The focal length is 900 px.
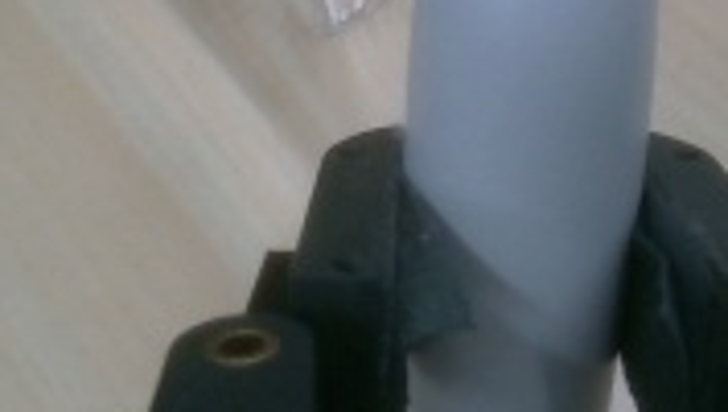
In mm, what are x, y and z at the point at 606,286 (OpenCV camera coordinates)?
(24, 8, 89)

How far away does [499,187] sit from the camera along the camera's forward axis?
8.4cm

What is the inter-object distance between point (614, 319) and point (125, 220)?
17.8 centimetres

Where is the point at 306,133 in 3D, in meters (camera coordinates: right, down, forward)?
(-0.016, -0.020, 0.249)

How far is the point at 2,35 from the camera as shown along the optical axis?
275 millimetres

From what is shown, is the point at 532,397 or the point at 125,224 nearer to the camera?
the point at 532,397

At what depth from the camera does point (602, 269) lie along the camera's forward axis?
0.088m

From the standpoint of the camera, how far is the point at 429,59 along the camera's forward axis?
3.34 inches

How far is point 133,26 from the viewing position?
27.0cm

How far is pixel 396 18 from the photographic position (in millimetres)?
260

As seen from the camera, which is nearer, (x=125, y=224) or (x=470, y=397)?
(x=470, y=397)

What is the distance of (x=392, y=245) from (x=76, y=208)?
187 mm

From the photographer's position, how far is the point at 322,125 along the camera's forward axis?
0.819 ft

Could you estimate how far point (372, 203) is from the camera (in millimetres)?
86

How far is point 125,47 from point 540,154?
0.690ft

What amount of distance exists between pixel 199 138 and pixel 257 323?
0.608 ft

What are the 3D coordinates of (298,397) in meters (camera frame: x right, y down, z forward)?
(-0.005, 0.013, 0.065)

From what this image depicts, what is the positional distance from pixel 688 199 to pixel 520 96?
0.020 meters

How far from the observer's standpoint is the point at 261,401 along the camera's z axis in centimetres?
6.5

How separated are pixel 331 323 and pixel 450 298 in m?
0.018
